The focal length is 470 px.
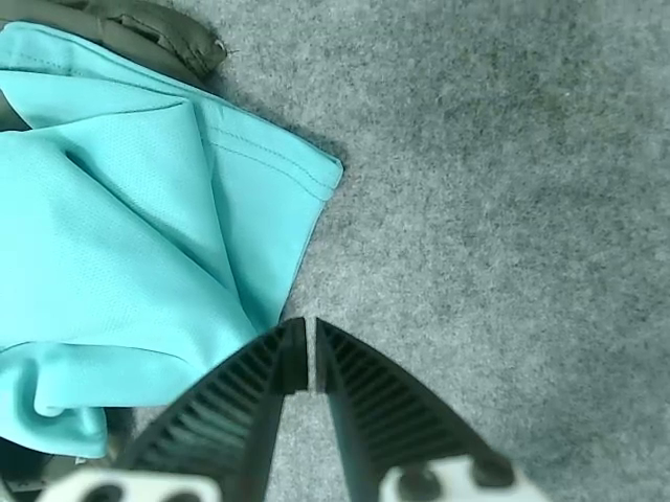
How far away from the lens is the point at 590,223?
0.578ft

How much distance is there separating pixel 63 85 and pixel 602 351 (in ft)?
0.726

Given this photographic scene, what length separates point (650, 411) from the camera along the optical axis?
0.193 meters

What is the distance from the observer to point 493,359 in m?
0.194

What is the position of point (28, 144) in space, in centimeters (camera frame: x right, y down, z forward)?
(-9.7, -3.4, 15.6)

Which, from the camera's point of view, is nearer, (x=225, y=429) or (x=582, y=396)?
(x=225, y=429)

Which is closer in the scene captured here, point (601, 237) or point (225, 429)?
point (225, 429)

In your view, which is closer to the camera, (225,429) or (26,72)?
(225,429)

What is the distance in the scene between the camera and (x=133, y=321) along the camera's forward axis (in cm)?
16.2

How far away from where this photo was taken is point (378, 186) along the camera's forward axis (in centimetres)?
18.3

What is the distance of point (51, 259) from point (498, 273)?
0.159 metres

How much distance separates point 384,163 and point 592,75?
0.249ft

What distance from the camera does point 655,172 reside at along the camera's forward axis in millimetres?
169

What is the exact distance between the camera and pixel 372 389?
104 millimetres

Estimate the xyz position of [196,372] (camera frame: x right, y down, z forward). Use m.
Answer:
(-0.048, 0.047, 0.177)

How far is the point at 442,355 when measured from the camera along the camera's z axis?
19.6 centimetres

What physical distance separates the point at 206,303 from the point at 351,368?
0.074 m
